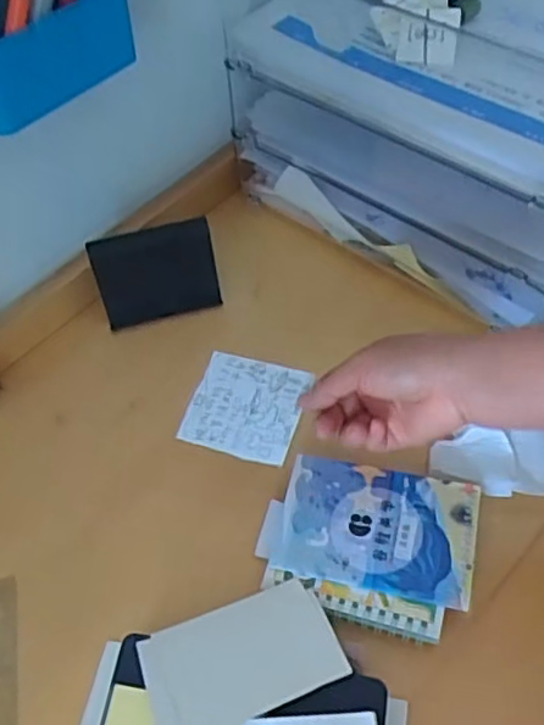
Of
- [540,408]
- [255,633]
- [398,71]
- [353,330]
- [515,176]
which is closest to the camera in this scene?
[540,408]

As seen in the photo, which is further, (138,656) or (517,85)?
(517,85)

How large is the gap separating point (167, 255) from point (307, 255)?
13.6cm

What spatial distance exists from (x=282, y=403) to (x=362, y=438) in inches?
2.25

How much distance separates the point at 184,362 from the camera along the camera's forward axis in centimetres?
58.2

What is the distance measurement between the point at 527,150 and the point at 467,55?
0.335 ft

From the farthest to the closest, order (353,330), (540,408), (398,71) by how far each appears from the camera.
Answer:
(353,330) → (398,71) → (540,408)

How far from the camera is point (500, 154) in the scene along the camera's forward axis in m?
0.476

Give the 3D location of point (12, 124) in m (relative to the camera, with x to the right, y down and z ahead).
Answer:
(-0.169, -0.155, 0.460)

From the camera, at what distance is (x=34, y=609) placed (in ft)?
1.507

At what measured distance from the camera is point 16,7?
0.418 meters

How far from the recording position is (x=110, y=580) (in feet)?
1.539

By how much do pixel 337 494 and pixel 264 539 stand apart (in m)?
0.059

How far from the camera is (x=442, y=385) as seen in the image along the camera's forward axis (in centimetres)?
39.3

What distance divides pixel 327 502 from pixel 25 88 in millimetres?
331

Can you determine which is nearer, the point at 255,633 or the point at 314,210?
the point at 255,633

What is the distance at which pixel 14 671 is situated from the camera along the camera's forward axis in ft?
1.434

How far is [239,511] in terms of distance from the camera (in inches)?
19.41

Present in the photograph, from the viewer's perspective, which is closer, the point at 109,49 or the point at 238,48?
the point at 109,49

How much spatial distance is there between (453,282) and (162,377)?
24.8cm

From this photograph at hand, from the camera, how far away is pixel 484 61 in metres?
0.522

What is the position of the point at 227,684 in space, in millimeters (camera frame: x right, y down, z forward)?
(-25, 181, 389)

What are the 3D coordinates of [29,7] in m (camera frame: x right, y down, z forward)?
(-0.143, -0.209, 0.418)
